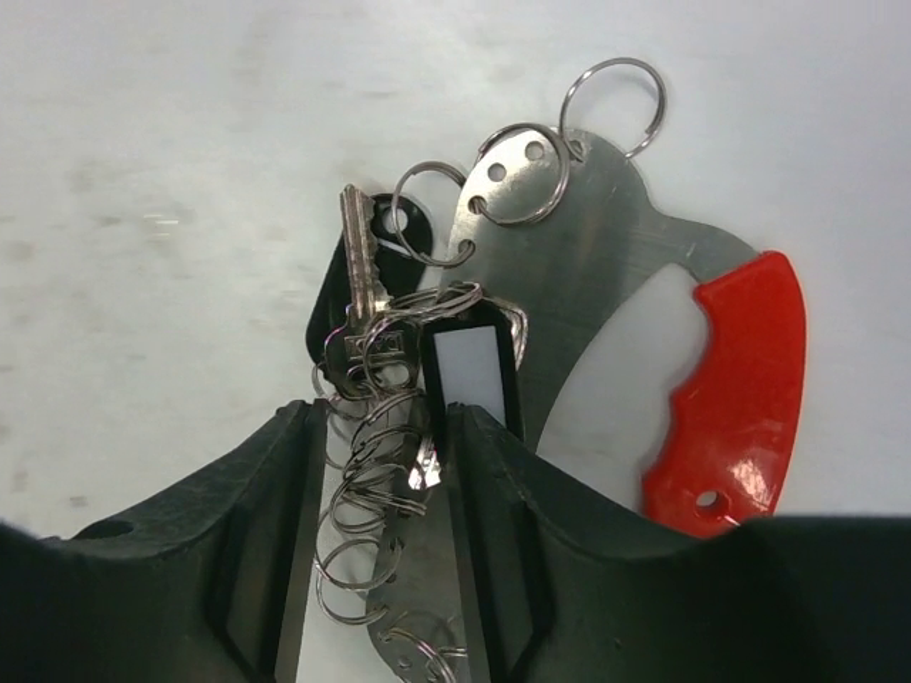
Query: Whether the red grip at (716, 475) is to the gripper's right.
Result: Yep
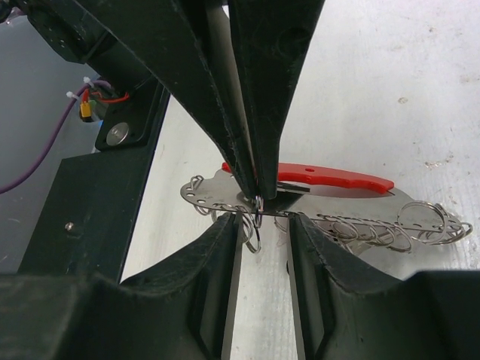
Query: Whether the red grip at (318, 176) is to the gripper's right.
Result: Yep
